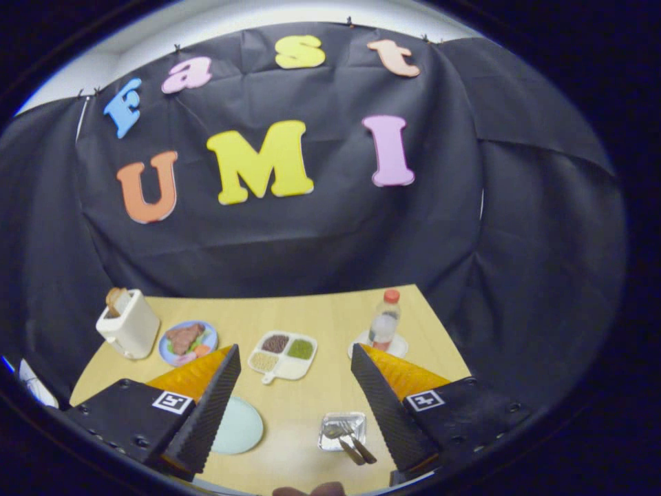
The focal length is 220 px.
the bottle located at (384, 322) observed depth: 41.1 centimeters
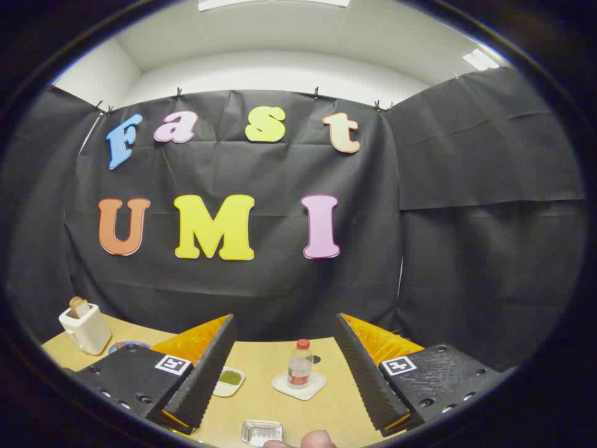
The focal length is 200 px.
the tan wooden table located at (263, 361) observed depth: 50.5 centimeters
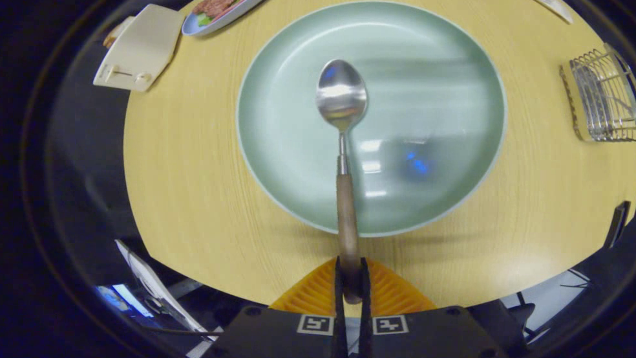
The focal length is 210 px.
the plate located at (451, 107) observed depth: 12.0 centimeters
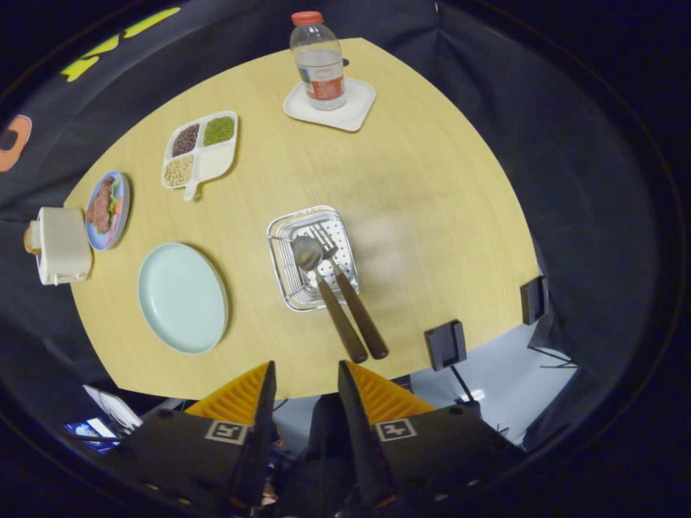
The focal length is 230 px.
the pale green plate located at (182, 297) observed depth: 30.8 centimeters
